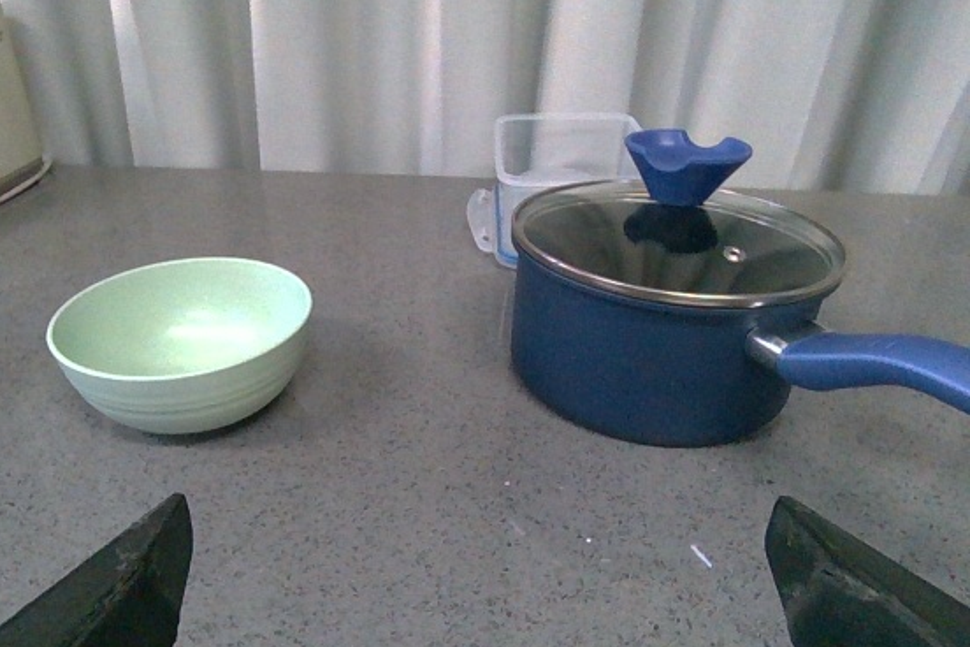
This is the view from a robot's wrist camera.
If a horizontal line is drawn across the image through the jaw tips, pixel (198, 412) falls above it.
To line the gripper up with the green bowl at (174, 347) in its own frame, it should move 15.2 centimetres to the left and 13.9 centimetres down.
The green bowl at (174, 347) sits 36.1 centimetres from the gripper's fingertips.
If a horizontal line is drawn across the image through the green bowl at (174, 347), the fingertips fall below it.
